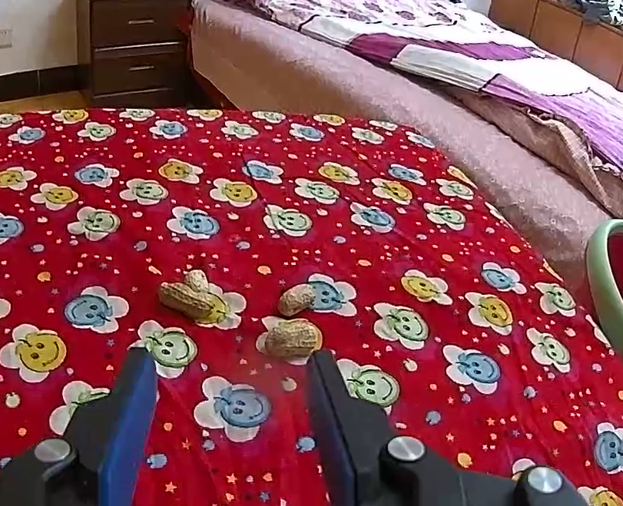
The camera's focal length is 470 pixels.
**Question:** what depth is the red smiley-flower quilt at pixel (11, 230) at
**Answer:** Roughly 28.9 cm.

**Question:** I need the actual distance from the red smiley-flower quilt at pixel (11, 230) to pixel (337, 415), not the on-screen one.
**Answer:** Roughly 30.0 cm.

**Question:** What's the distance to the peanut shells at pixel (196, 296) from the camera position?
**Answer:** Roughly 26.5 cm.

